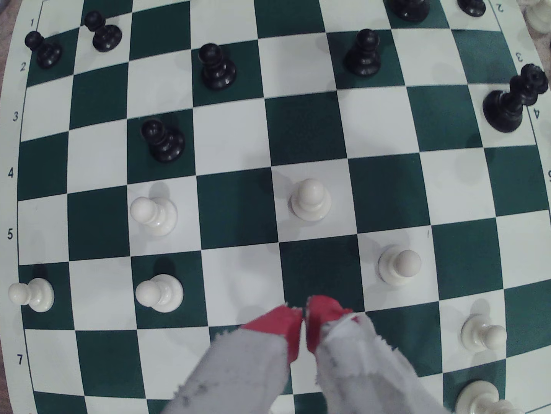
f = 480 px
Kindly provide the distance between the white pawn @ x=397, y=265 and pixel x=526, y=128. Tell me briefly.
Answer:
Around 4.6 inches.
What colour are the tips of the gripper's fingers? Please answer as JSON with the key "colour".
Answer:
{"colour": "red"}
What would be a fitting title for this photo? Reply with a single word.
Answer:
Chess
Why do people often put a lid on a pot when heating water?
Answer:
A lid keeps heat and steam in, so the water boils faster.
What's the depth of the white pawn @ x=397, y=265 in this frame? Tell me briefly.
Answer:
7.5 inches or so.
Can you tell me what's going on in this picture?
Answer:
A gripper with red tips reaches over a green and white chessboard with black pieces toward the top and white pieces toward the bottom.
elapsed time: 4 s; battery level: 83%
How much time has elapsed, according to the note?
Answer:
The elapsed time is 4 seconds.
